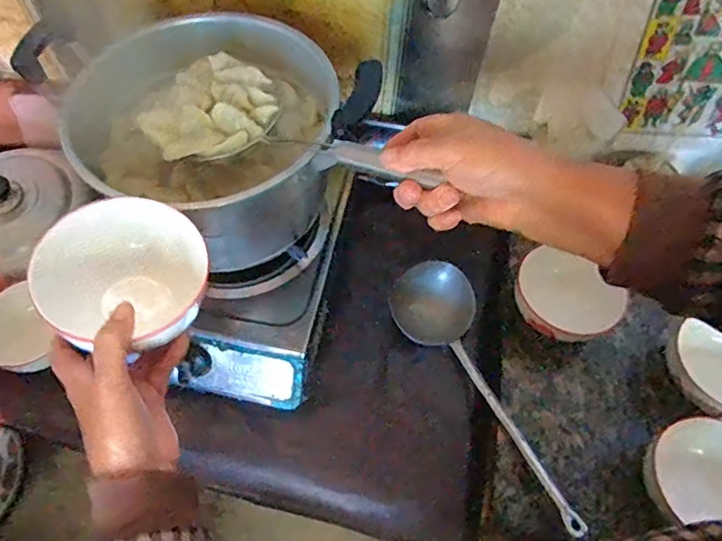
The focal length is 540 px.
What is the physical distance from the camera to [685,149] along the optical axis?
799mm

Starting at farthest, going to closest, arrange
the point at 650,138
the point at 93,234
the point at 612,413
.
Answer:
the point at 650,138 > the point at 612,413 > the point at 93,234

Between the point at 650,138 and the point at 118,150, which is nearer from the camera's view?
the point at 118,150

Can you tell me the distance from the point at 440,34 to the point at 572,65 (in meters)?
0.176

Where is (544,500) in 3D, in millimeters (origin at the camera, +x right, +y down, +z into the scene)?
(206, 260, 629)

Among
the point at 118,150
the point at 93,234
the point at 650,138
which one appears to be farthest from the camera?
the point at 650,138

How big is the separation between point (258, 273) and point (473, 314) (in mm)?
299

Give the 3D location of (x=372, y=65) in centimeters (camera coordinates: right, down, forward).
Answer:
(1.0, -20.1, 53.2)

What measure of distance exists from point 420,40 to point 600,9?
212mm

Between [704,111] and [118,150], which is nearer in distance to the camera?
[118,150]

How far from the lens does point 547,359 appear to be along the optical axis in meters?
0.720

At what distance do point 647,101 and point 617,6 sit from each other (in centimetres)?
15.6

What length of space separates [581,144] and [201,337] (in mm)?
608

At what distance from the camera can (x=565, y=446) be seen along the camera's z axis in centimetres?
66.9

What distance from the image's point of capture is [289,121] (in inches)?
26.00

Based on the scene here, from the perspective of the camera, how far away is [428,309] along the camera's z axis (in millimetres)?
764

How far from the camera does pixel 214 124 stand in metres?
0.551

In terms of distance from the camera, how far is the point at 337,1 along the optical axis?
695 millimetres

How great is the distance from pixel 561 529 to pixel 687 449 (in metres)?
0.162

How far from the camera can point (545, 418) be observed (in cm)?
68.6

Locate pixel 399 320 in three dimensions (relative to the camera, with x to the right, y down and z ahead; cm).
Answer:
(5.3, 7.0, 76.1)

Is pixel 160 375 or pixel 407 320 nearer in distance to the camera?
pixel 160 375

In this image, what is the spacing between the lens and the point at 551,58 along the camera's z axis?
717 millimetres
